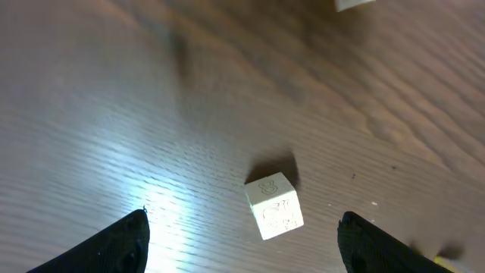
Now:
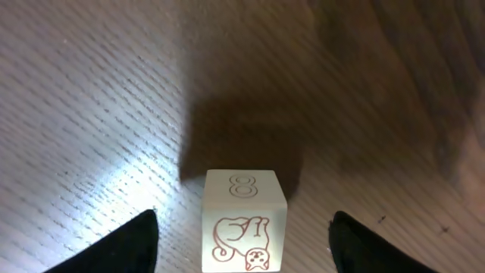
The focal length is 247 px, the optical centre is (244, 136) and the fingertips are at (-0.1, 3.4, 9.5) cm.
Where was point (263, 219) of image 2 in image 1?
[285, 200]
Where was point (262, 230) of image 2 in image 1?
[287, 207]
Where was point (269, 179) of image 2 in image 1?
[281, 178]
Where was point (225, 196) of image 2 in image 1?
[261, 195]
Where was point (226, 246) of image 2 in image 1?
[271, 222]
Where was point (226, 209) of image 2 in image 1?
[264, 202]
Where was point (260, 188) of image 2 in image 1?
[277, 185]
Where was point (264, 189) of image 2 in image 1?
[280, 185]
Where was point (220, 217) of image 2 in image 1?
[263, 207]
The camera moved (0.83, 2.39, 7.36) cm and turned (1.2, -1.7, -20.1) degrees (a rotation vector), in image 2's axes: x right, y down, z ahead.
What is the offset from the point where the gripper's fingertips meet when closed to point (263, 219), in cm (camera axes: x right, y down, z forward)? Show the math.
In image 1: (285, 200)
Lens distortion: small
Without the rotation = (285, 200) rotated by (-1.2, 1.7, 20.1) degrees = (267, 217)
Parallax in x = 267 - 263 = 4 px, too small to triangulate
Depth by eye ~ 8.4 cm
Right of the camera = (x - centre x) * depth / focal length = (263 - 244) * 8.4 / 247 = 0.6 cm
Down from the camera = (y - centre y) * depth / focal length = (219 - 136) * 8.4 / 247 = 2.8 cm
Offset = (right, down, depth) - fingertips = (0.6, 2.8, 8.4) - (-0.1, 3.4, 9.5) = (0.7, -0.6, -1.1) cm
Between the fingers? yes
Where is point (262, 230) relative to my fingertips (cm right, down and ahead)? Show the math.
In image 1: (287, 207)
Lens distortion: small
Without the rotation = (287, 207) rotated by (-1.2, 1.7, 20.1) degrees = (266, 225)
Parallax in y = 225 - 230 = -5 px, too small to triangulate
Depth by eye ~ 8.6 cm
Right of the camera = (x - centre x) * depth / focal length = (262 - 244) * 8.6 / 247 = 0.6 cm
Down from the camera = (y - centre y) * depth / focal length = (230 - 136) * 8.6 / 247 = 3.3 cm
Offset = (right, down, depth) - fingertips = (0.6, 3.3, 8.6) - (-0.1, 3.4, 9.5) = (0.7, -0.1, -0.9) cm
Between the fingers? yes
